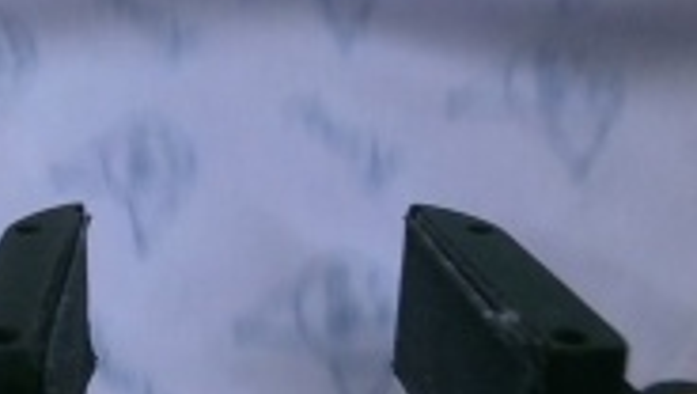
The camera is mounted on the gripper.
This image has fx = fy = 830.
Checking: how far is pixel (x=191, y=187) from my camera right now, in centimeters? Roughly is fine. 16
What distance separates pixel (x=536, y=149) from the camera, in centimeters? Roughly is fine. 16
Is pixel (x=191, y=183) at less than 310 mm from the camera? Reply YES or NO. YES.
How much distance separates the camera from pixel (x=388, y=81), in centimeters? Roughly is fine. 17
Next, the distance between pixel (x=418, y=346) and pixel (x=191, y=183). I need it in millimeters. 80
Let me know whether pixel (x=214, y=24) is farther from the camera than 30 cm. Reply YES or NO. NO.
